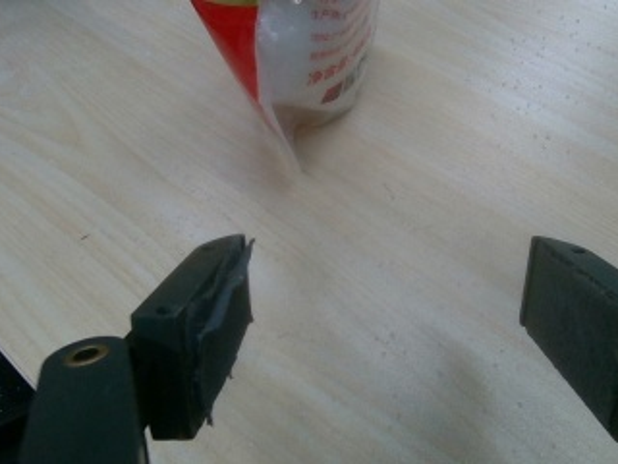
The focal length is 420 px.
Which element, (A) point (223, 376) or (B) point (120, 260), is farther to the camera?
(B) point (120, 260)

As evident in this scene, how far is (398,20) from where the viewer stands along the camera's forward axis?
0.697 ft

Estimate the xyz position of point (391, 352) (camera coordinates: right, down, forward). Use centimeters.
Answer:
(2.5, 3.7, 12.7)

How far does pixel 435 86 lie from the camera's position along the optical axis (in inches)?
7.33

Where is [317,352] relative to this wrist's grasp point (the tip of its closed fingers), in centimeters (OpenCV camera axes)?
(-1.6, 3.1, 1.8)

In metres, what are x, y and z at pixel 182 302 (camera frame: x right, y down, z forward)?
(-0.020, 0.011, 0.068)

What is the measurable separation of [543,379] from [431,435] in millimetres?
39

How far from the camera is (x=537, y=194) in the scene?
15.3cm

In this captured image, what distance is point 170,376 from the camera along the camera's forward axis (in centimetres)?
6.7

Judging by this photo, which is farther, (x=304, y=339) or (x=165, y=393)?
(x=304, y=339)

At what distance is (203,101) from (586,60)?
0.182m

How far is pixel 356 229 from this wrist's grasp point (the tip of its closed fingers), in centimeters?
4.0

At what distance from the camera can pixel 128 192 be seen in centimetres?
16.5

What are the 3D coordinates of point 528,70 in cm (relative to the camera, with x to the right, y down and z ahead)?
(10.4, -7.6, 18.9)

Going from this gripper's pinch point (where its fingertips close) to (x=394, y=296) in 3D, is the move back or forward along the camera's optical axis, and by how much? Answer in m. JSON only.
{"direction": "forward", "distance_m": 0.025}

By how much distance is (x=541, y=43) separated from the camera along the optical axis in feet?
0.652

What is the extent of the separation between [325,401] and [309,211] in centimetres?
6.6

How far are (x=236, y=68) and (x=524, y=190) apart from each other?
0.372 feet

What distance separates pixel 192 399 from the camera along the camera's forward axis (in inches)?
2.68

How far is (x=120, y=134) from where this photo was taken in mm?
181

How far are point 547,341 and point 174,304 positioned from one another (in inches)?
2.89

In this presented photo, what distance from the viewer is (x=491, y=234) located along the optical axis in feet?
0.478

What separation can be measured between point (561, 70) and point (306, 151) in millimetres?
130

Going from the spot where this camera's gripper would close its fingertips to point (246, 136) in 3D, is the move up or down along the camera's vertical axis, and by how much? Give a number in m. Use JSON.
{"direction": "up", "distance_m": 0.046}

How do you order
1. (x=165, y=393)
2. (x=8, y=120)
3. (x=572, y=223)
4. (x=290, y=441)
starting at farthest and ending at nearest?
(x=8, y=120), (x=572, y=223), (x=290, y=441), (x=165, y=393)

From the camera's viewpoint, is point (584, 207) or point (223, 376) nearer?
point (223, 376)

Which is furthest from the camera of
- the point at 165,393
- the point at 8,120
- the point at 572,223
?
the point at 8,120
